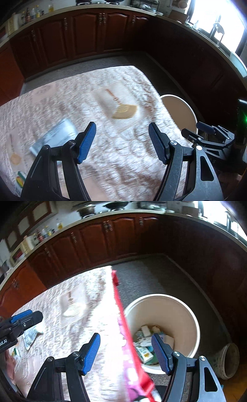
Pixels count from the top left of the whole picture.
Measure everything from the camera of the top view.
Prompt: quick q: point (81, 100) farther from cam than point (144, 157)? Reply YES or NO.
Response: YES

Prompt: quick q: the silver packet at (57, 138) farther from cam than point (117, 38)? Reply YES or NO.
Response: NO

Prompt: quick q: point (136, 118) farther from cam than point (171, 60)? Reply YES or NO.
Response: NO

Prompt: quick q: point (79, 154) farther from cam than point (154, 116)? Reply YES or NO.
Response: NO

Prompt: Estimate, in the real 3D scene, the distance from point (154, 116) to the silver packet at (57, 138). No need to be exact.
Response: 23 centimeters

